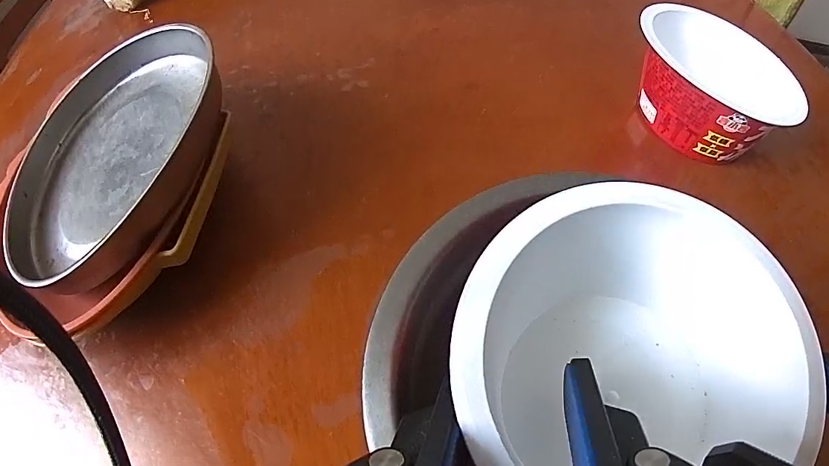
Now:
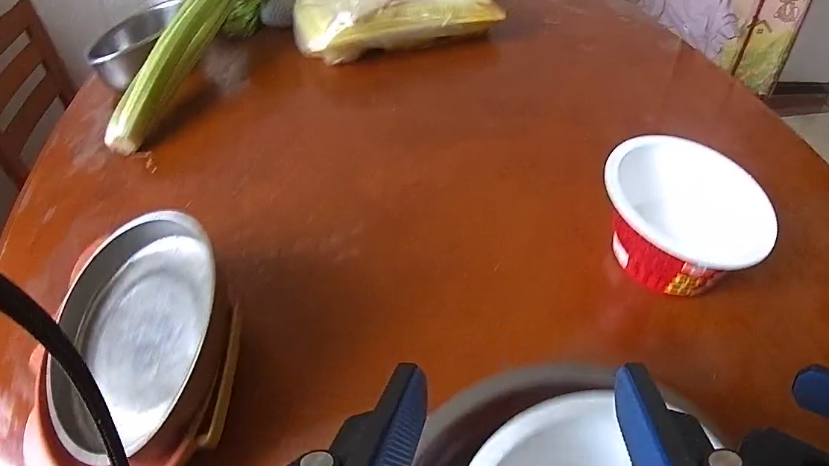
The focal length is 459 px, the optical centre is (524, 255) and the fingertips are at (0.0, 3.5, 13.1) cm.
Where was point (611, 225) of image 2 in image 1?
[638, 85]
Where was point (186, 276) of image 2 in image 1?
[177, 90]
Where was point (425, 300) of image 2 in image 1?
[438, 130]
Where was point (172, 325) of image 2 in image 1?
[153, 139]
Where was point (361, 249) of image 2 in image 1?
[371, 81]
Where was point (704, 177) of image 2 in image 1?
[738, 50]
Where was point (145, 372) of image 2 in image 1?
[115, 191]
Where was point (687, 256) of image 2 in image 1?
[727, 101]
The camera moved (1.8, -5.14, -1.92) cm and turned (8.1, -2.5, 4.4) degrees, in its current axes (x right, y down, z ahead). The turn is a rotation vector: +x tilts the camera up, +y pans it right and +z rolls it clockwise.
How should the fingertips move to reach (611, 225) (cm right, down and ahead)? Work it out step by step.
Same point in image 1: (638, 85)
Lens distortion: too large to triangulate
Depth by eye ≈ 30.0 cm
Right of the camera = (x - centre x) * depth / focal length = (611 - 524) * 30.0 / 459 = 5.7 cm
Down from the camera = (y - centre y) * depth / focal length = (225 - 255) * 30.0 / 459 = -2.0 cm
From the fingertips = (right, down, depth) - fingertips = (5.7, -2.0, 30.0) - (0.0, 3.5, 13.1) = (5.7, -5.5, 16.9) cm
Between the fingers? no
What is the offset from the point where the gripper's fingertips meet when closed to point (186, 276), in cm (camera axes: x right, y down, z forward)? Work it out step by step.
Same point in image 1: (177, 90)
Lens distortion: too large to triangulate
Depth by eye ≈ 19.0 cm
Right of the camera ≈ -17.6 cm
Down from the camera ≈ 1.1 cm
From the fingertips = (right, down, depth) - fingertips = (-17.6, 1.1, 19.0) - (0.0, 3.5, 13.1) = (-17.6, -2.4, 5.9) cm
Between the fingers? no
